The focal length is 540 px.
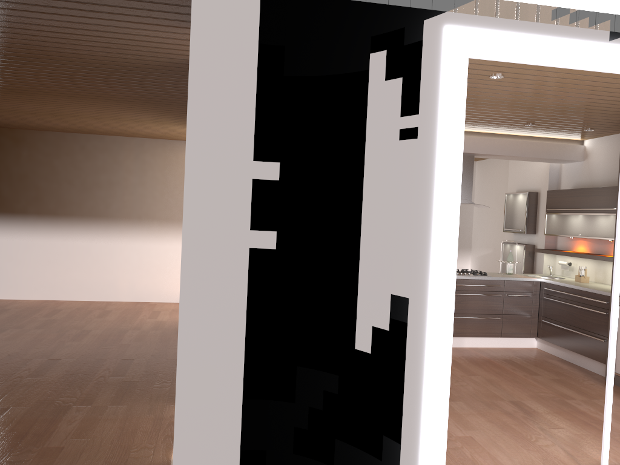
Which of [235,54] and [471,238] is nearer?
[235,54]

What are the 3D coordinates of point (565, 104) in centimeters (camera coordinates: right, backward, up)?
(237, -497, 119)

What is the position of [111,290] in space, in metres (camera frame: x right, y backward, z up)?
(-3.25, -8.80, -0.95)

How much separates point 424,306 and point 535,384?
3.03 m

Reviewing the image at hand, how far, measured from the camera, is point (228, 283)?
2.77 m

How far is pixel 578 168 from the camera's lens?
702cm

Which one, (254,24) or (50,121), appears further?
(50,121)

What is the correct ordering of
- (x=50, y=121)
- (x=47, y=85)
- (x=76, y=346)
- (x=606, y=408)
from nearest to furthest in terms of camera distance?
(x=606, y=408), (x=47, y=85), (x=76, y=346), (x=50, y=121)

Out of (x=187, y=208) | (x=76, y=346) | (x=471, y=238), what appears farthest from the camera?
(x=471, y=238)

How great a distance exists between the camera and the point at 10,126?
8238 millimetres

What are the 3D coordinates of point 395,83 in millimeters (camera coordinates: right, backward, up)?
(461, -2886, 802)

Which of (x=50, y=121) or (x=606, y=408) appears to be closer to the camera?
(x=606, y=408)

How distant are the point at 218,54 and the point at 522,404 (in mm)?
3875

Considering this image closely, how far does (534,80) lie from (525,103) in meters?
0.82

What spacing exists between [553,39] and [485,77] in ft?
3.84

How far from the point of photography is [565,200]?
676 centimetres

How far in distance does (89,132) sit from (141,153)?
833mm

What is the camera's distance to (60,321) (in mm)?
7095

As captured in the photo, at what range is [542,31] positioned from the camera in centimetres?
302

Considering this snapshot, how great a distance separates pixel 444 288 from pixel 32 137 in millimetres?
7749

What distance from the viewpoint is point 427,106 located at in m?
2.92

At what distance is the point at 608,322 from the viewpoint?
5605mm

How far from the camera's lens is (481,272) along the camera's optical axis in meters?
6.83
